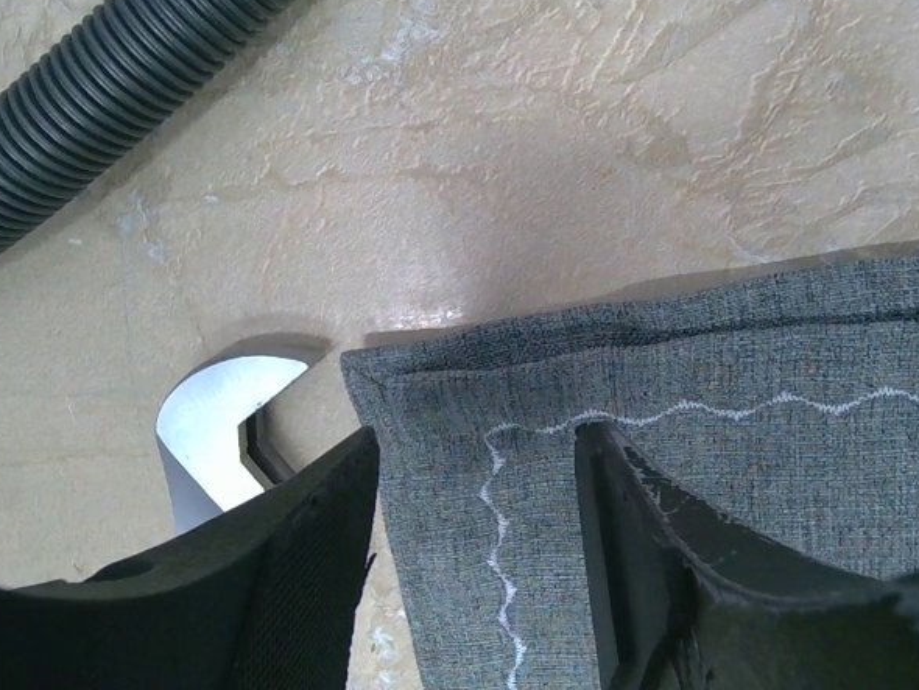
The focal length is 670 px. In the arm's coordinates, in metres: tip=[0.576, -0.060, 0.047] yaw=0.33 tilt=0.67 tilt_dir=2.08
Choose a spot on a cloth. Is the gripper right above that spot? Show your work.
Cloth: at (908, 408)
Spot straight below the gripper: (505, 403)
Offset right in the picture ≈ 0.099 m
Offset up in the picture ≈ 0.002 m
Picture right, in the arm's axes = (cos(yaw), sin(yaw)) = (cos(0.33), sin(0.33)) = (0.946, 0.324)
Picture up, in the arm's axes = (-sin(yaw), cos(yaw)) = (-0.324, 0.946)
Move = offset right * picture right + offset up * picture up = 0.099 * (0.946, 0.324) + 0.002 * (-0.324, 0.946) = (0.093, 0.034) m
Target = tip + move = (0.576, -0.060) + (0.093, 0.034) = (0.669, -0.026) m
Distance to move = sqrt(0.093^2 + 0.034^2) = 0.099 m
Lined up (within 0.02 m)? 0.099 >= 0.02, so no
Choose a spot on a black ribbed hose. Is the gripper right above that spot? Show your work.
Black ribbed hose: at (175, 21)
Spot straight below the gripper: (505, 403)
Offset right in the picture ≈ -0.067 m
Offset up in the picture ≈ 0.088 m
Picture right, in the arm's axes = (cos(yaw), sin(yaw)) = (cos(0.33), sin(0.33)) = (0.946, 0.324)
Picture up, in the arm's axes = (-sin(yaw), cos(yaw)) = (-0.324, 0.946)
Move = offset right * picture right + offset up * picture up = -0.067 * (0.946, 0.324) + 0.088 * (-0.324, 0.946) = (-0.092, 0.062) m
Target = tip + move = (0.576, -0.060) + (-0.092, 0.062) = (0.484, 0.002) m
Distance to move = sqrt((-0.092)^2 + 0.062^2) = 0.111 m
Lined up (within 0.02 m)? 0.111 >= 0.02, so no
